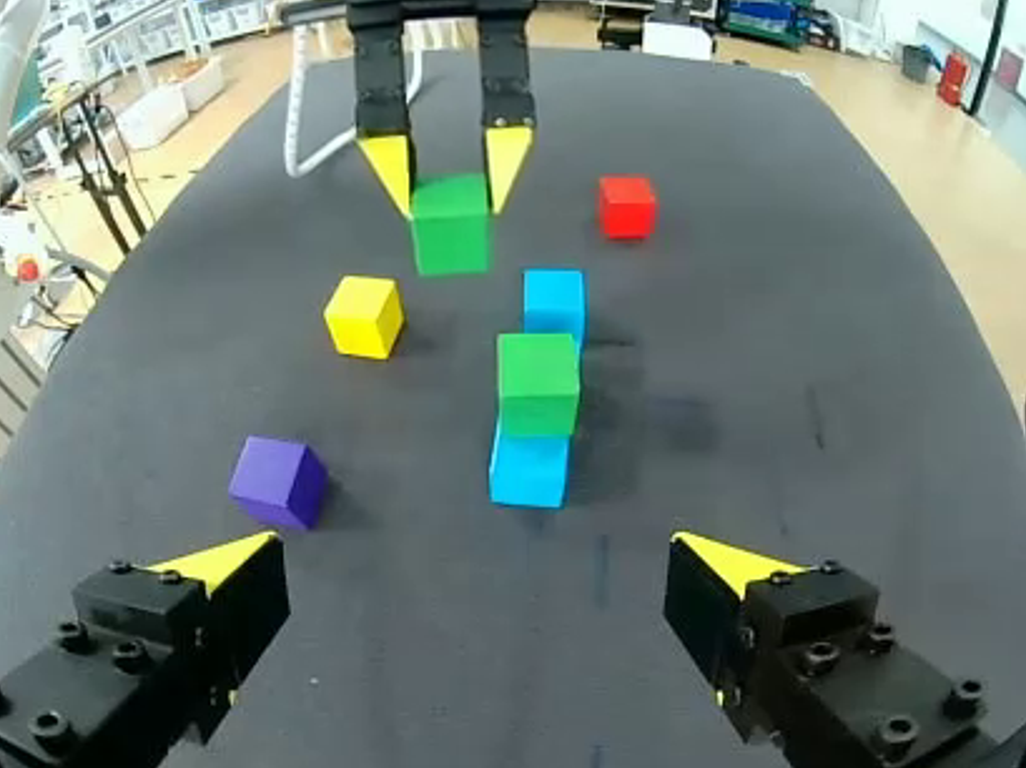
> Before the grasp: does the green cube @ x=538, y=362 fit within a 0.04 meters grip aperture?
yes
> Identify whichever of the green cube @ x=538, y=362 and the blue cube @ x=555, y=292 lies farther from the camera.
The blue cube is further.
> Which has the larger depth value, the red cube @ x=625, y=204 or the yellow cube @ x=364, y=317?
Looks like the red cube.
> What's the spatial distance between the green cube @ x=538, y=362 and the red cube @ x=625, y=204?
0.170 meters or so.
